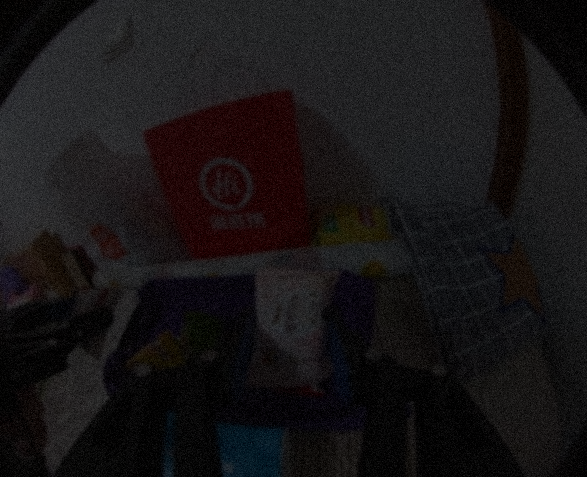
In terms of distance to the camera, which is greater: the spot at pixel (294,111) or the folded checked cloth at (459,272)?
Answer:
the folded checked cloth at (459,272)
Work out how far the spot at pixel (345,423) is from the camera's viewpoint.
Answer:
16.1 centimeters
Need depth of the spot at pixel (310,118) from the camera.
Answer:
34.0 centimeters
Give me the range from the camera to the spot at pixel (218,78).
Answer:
28.6 centimeters
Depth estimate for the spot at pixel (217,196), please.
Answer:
32.5 centimeters
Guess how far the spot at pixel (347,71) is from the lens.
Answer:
27.5 centimeters
